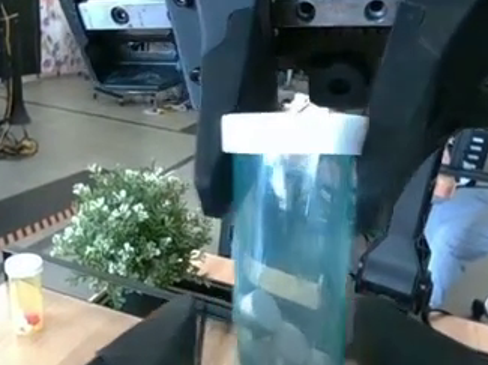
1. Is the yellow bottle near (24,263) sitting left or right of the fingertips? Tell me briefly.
To center on the yellow bottle near (24,263), the arm must translate left.
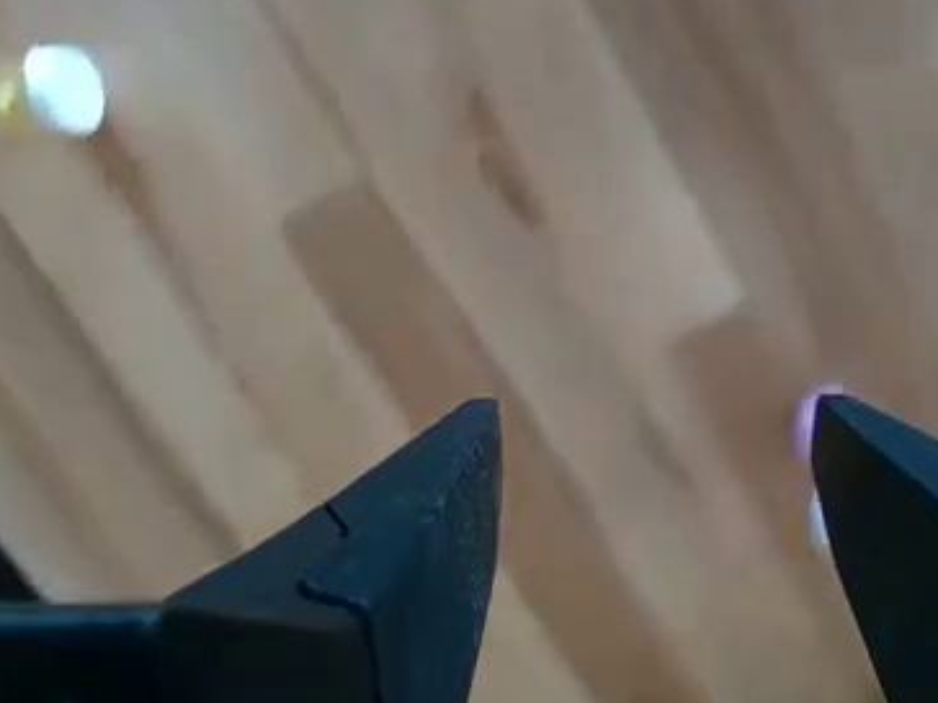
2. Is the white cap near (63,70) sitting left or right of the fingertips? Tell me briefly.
To center on the white cap near (63,70), the arm must translate left.
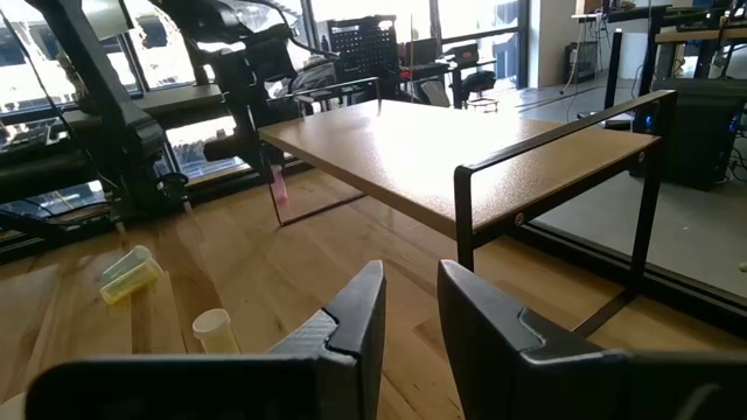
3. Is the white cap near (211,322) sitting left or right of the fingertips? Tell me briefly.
To center on the white cap near (211,322), the arm must translate left.
